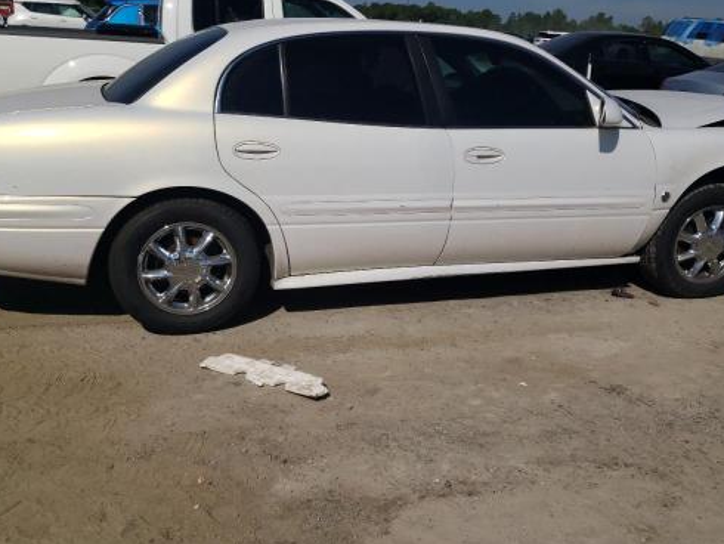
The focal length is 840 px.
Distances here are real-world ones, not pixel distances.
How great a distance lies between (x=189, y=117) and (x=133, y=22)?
9445 millimetres

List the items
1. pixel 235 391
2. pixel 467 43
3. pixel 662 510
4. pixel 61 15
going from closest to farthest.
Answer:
1. pixel 662 510
2. pixel 235 391
3. pixel 467 43
4. pixel 61 15

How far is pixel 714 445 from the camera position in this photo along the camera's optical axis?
3.65 metres

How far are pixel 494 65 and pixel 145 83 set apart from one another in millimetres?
1970

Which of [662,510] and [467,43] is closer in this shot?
[662,510]

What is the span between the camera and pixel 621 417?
12.7 ft

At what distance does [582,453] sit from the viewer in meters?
3.54

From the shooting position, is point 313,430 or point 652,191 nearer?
point 313,430

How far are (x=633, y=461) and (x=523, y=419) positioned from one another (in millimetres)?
513

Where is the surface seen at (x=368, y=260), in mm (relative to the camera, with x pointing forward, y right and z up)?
(4644, 37, 61)

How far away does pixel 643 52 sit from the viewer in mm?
12621

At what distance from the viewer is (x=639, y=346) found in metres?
4.69

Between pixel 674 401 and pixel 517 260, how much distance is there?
4.28 ft

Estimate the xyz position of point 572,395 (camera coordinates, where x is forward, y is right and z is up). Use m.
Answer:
(4.06, 1.01, -0.59)

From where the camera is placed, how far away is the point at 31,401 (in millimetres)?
3737

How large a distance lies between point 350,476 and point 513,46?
9.10 feet

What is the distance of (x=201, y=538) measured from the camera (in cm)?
287

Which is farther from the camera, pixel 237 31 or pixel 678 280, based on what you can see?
pixel 678 280

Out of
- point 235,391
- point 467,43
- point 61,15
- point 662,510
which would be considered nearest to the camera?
point 662,510

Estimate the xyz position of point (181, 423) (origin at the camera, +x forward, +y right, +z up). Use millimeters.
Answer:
(3606, -771, -644)

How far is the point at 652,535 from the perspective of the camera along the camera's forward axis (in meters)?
3.02

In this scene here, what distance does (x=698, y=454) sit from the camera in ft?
11.7

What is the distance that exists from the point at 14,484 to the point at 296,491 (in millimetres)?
1036
